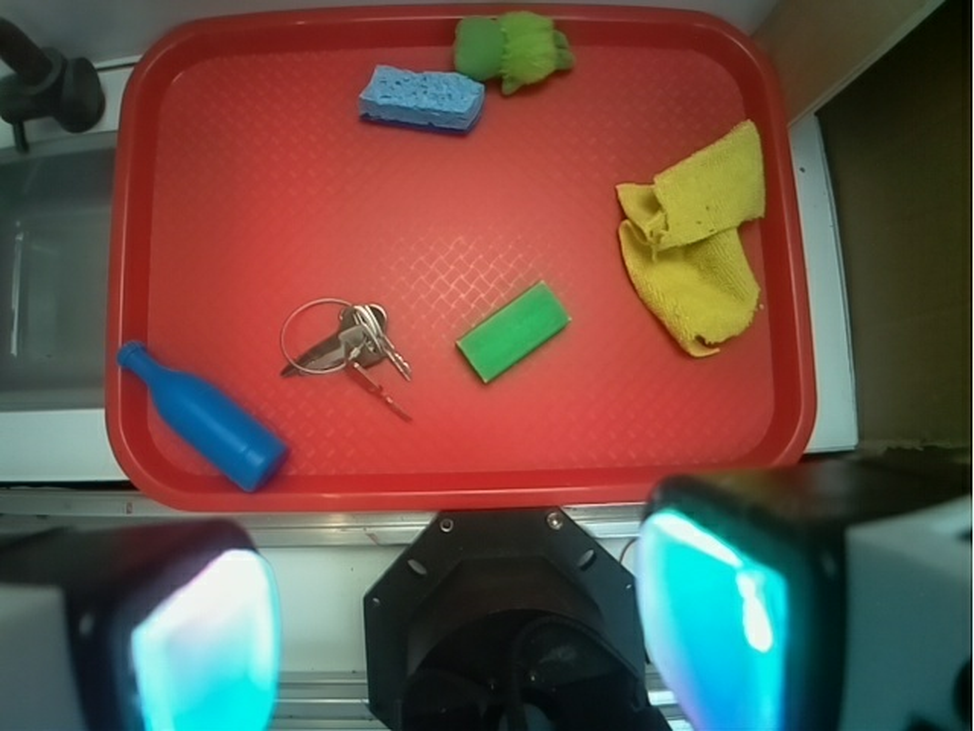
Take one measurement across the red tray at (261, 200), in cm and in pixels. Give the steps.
True span ≈ 40.4 cm
Opposite edges: (112, 263), (801, 251)
Span in pixels = √((801 − 112)² + (263 − 251)²) = 689 px
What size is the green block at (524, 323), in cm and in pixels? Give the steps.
True span ≈ 6.1 cm
Opposite edges: (468, 364), (557, 300)
Span in pixels = √((557 − 468)² + (364 − 300)²) = 110 px
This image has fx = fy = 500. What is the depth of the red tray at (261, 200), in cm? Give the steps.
Distance from the camera = focal length × true span / span in pixels = 500 × 40.4 / 689 = 29.3 cm
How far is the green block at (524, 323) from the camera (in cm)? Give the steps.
Distance from the camera = focal length × true span / span in pixels = 500 × 6.1 / 110 = 27.7 cm
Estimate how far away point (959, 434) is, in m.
0.24
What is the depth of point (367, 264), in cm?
29.5
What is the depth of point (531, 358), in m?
0.29
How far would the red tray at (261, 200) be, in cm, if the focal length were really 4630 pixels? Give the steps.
Distance from the camera = focal length × true span / span in pixels = 4630 × 40.4 / 689 = 271.5 cm
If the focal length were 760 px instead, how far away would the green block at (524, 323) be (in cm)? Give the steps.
Distance from the camera = focal length × true span / span in pixels = 760 × 6.1 / 110 = 42.1 cm
